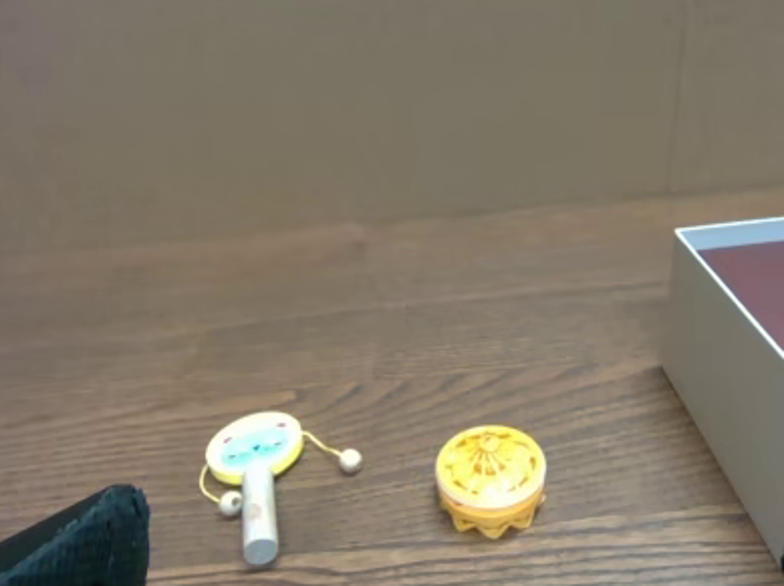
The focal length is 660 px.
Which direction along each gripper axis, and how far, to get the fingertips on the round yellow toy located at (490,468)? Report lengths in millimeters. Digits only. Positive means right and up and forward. 10, -137, 166
